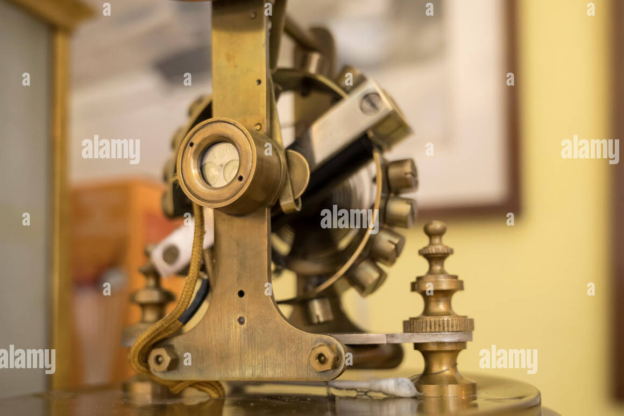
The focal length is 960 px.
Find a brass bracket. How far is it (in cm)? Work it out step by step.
Position in the image: (247, 318)
Endpoints: (219, 211), (264, 380)
Span in the image = sqrt((264 - 219)^2 + (380 - 211)^2) = 175 px
Physical span ≈ 5.9 cm
Distance from the camera = focal length * physical span / span in the image = 960 * 5.9 / 175 = 32.4 cm
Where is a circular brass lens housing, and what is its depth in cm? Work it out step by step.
Position in the image: (228, 167)
Endpoints: (179, 148), (280, 185)
Span in the image = sqrt((280 - 179)^2 + (185 - 148)^2) = 108 px
Physical span ≈ 3.5 cm
Distance from the camera = focal length * physical span / span in the image = 960 * 3.5 / 108 = 31.1 cm
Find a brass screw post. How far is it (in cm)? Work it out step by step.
Position in the image: (439, 322)
Endpoints: (433, 220), (445, 395)
Span in the image = sqrt((445 - 433)^2 + (395 - 220)^2) = 175 px
Physical span ≈ 6.0 cm
Distance from the camera = focal length * physical span / span in the image = 960 * 6.0 / 175 = 32.9 cm
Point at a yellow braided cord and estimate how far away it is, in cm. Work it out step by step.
Position in the image: (174, 322)
Endpoints: (165, 385), (198, 205)
Span in the image = sqrt((198 - 165)^2 + (385 - 205)^2) = 183 px
Physical span ≈ 6.3 cm
Distance from the camera = focal length * physical span / span in the image = 960 * 6.3 / 183 = 33.0 cm
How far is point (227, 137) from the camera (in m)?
0.315
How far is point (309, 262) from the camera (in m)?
0.388
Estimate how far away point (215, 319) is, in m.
0.328
